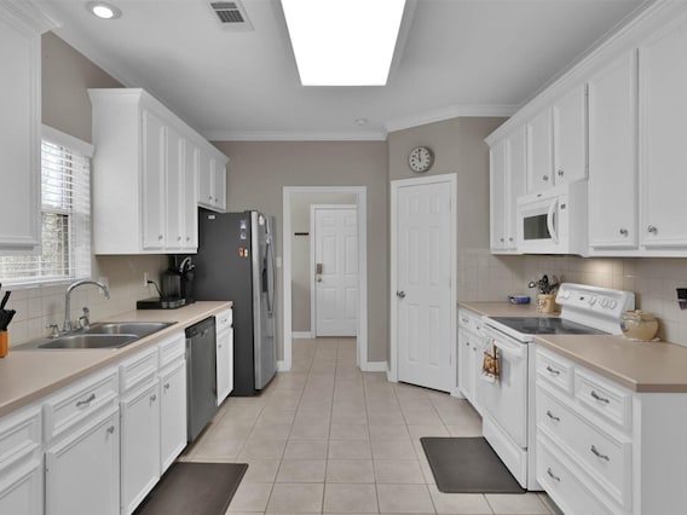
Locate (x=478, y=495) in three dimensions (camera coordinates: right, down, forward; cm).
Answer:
(76, 134, 238)

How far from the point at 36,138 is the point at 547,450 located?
2.88 metres

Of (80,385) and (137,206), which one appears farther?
(137,206)

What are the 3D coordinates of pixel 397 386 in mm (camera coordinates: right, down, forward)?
(543, 1303, 4267)

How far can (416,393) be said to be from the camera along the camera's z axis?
406cm

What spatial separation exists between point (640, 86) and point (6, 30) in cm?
275

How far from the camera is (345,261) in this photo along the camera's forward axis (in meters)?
6.65

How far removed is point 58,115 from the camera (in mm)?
2434

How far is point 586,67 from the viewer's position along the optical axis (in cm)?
233

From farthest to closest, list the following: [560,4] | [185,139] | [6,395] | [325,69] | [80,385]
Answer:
[185,139], [325,69], [560,4], [80,385], [6,395]

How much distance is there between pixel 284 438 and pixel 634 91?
2.98 meters

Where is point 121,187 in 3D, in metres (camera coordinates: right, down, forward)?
(-1.46, -0.46, 2.76)

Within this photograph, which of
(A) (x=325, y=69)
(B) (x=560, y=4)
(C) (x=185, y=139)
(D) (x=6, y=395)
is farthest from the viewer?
(C) (x=185, y=139)

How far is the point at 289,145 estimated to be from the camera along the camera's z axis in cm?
479

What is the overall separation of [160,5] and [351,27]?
3.45 ft

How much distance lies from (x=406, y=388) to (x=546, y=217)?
2211 mm

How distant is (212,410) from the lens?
3280mm

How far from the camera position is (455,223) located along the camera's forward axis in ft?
13.0

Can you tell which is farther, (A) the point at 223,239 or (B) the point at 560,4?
(A) the point at 223,239

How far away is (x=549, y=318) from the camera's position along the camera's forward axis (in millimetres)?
3022

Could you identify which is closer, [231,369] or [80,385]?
[80,385]

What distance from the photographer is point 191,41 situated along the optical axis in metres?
2.68

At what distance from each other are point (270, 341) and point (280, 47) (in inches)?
109
